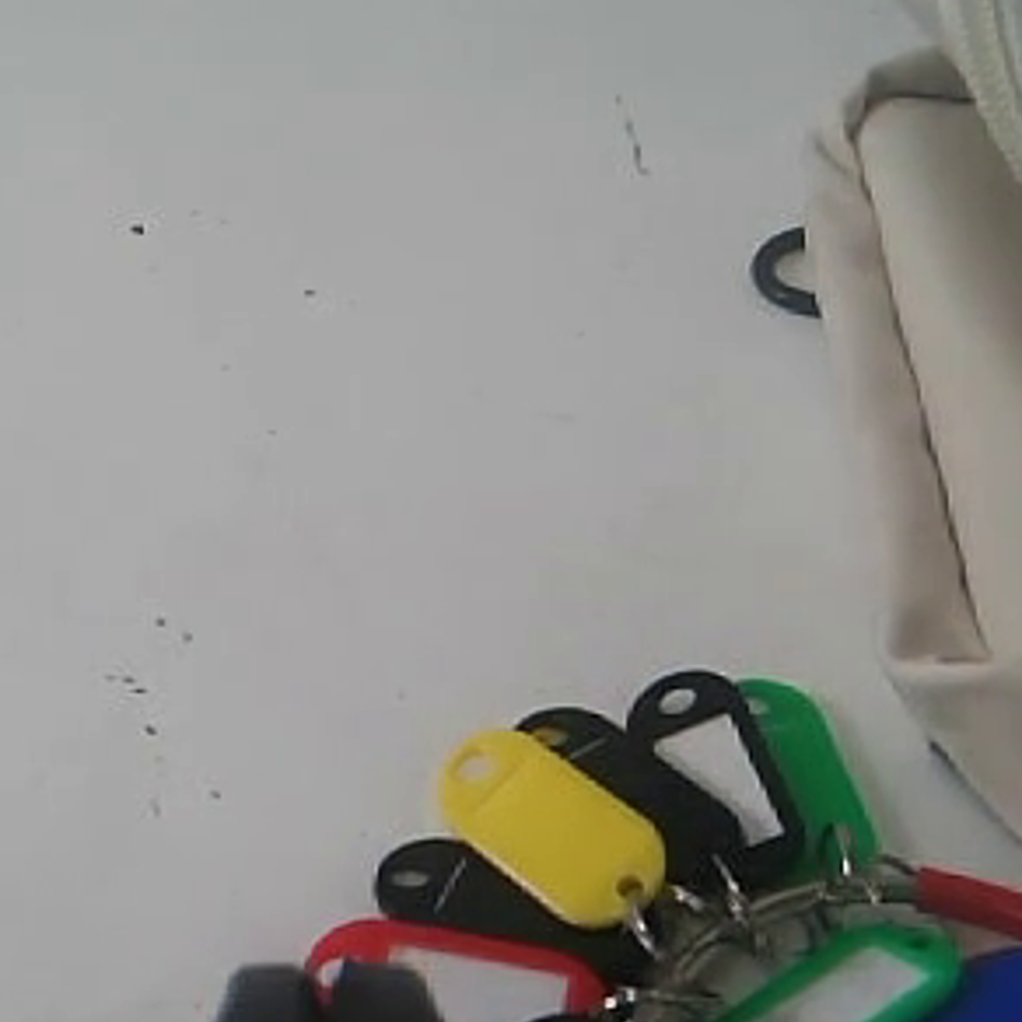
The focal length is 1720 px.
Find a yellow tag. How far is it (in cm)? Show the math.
Location: (558, 834)
Opposite edges: (512, 875), (588, 783)
Size in the image = sqrt((588 - 512)**2 + (875 - 783)**2) = 119 px
Actual size ~ 2.0 cm
Depth = focal length * actual size / size in the image = 1720 * 2.0 / 119 = 28.9 cm
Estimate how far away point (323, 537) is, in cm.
35.2
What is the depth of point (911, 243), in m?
0.352
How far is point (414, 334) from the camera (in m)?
0.401
